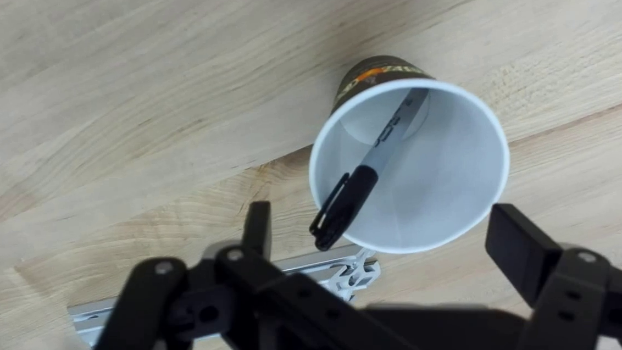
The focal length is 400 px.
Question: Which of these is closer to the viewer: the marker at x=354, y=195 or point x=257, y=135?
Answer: the marker at x=354, y=195

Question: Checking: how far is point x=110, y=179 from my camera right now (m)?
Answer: 0.317 m

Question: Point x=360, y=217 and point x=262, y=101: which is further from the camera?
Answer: point x=262, y=101

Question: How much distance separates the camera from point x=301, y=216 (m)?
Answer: 0.327 m

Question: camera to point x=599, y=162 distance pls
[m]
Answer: 0.293 m

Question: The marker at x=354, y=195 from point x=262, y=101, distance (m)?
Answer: 0.118 m

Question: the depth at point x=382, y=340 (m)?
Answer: 0.075 m

